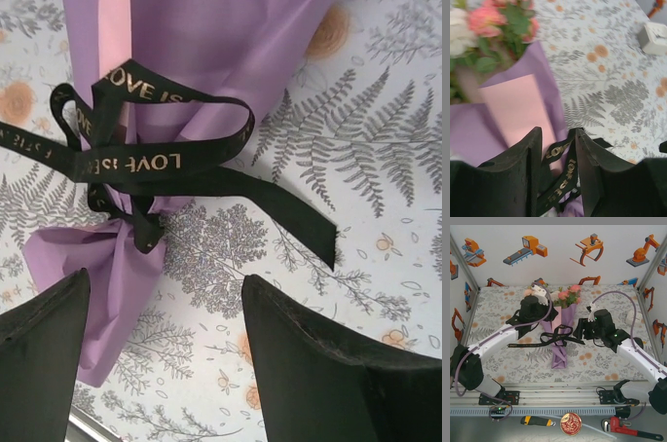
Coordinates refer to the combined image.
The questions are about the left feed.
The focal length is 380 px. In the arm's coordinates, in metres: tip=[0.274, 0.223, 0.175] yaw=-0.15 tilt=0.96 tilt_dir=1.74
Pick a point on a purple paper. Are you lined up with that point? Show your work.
Purple paper: pixel (187, 44)
Where the gripper would land, going straight down: (255, 262)
Offset right in the image ≈ -0.038 m
Offset up in the image ≈ 0.157 m
Image right, in the arm's axes = (cos(yaw), sin(yaw)) = (cos(-0.15), sin(-0.15)) = (0.989, -0.149)
Image up, in the arm's axes = (-sin(yaw), cos(yaw)) = (0.149, 0.989)
Move = offset right · image right + offset up · image up = -0.038 · (0.989, -0.149) + 0.157 · (0.149, 0.989) = (-0.014, 0.161) m
New position = tip + move = (0.274, 0.223) + (-0.014, 0.161) = (0.260, 0.384) m
Length of the move = √((-0.014)² + 0.161²) = 0.162 m
Lined up (within 0.02 m)? 0.162 ≥ 0.02, so no
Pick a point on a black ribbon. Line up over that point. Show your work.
Black ribbon: pixel (158, 160)
Where the gripper would land, going straight down: (255, 262)
Offset right in the image ≈ -0.049 m
Offset up in the image ≈ 0.068 m
Image right, in the arm's axes = (cos(yaw), sin(yaw)) = (cos(-0.15), sin(-0.15)) = (0.989, -0.149)
Image up, in the arm's axes = (-sin(yaw), cos(yaw)) = (0.149, 0.989)
Move = offset right · image right + offset up · image up = -0.049 · (0.989, -0.149) + 0.068 · (0.149, 0.989) = (-0.038, 0.075) m
New position = tip + move = (0.274, 0.223) + (-0.038, 0.075) = (0.236, 0.298) m
Length of the move = √((-0.038)² + 0.075²) = 0.084 m
Lined up before moving (within 0.02 m)? 0.084 ≥ 0.02, so no
